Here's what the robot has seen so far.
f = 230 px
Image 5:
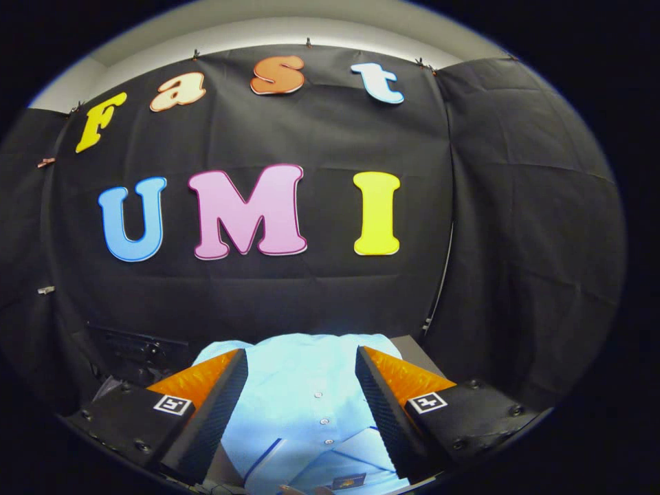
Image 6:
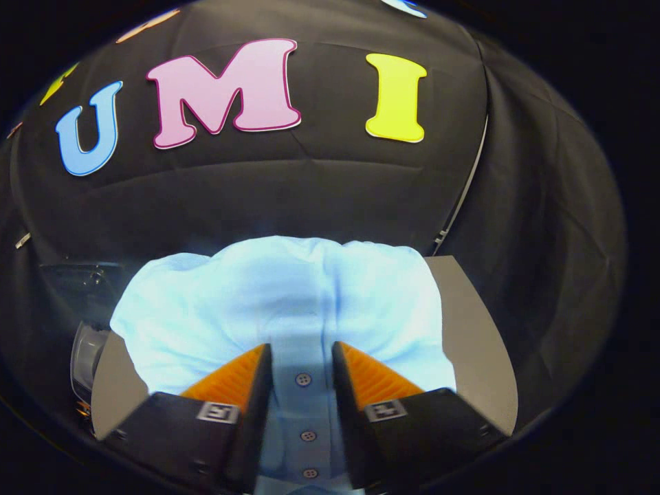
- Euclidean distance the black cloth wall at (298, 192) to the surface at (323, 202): 7.1 centimetres
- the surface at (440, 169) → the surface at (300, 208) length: 41.2 centimetres
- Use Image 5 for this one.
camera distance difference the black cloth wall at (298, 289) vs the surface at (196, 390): 62.0 centimetres
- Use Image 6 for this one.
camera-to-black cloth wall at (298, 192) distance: 53.5 centimetres
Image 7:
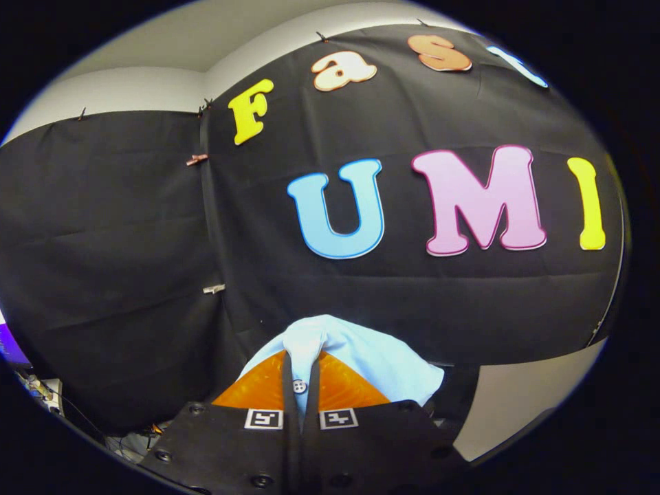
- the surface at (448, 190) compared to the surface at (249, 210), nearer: the surface at (448, 190)
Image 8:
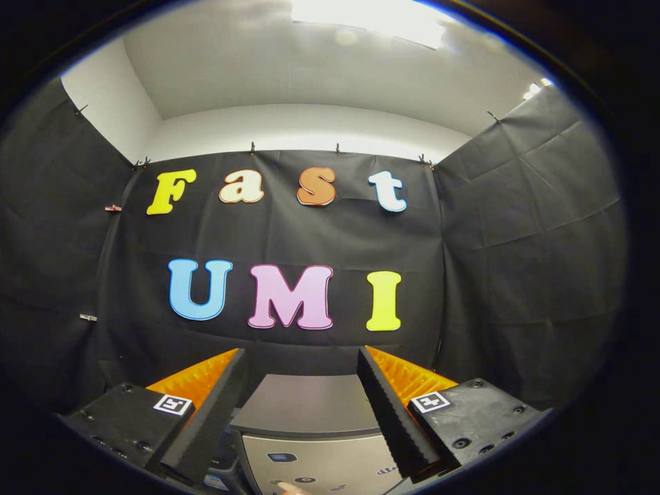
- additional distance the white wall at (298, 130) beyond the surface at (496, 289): 96.8 centimetres
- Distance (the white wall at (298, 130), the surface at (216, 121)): 87.4 centimetres
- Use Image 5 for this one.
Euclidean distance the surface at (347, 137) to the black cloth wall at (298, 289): 58.8 centimetres
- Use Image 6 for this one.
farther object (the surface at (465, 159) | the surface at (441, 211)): the surface at (441, 211)
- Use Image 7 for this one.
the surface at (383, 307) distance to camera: 67.6 centimetres
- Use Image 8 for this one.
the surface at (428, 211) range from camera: 110.8 centimetres
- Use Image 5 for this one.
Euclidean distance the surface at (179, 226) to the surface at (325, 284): 51.6 centimetres
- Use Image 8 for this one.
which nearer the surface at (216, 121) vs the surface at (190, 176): the surface at (190, 176)
